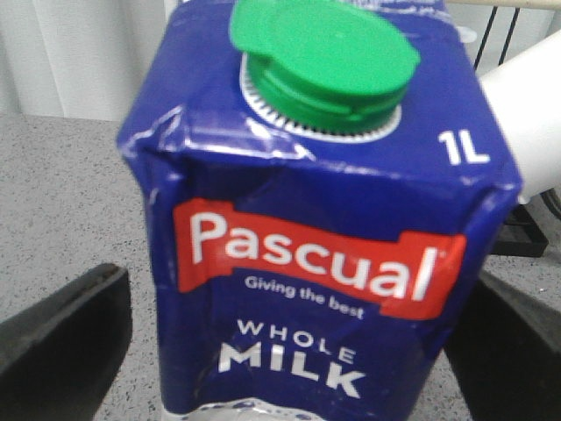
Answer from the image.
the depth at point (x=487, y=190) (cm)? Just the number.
7.0
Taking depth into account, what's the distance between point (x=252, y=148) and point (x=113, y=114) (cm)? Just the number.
44.7
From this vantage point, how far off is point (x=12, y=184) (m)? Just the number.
0.375
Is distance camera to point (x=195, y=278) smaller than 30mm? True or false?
false
